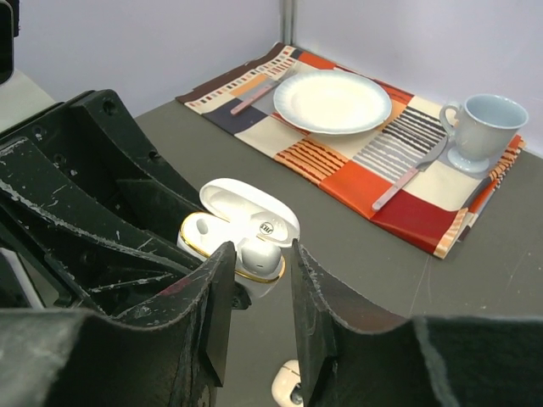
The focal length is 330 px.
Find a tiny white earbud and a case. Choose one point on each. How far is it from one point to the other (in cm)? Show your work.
Tiny white earbud: at (259, 254), depth: about 15.0 cm
Case: at (246, 212), depth: about 16.4 cm
Offset in the image plane: about 2.0 cm
Depth offset = 16.4 - 15.0 = 1.4 cm
Total distance = sqrt(offset in the image plane^2 + depth offset^2) = sqrt(2.0^2 + 1.4^2) = 2.4 cm
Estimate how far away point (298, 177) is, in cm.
52.5
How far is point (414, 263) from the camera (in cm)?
42.5
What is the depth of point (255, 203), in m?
0.158
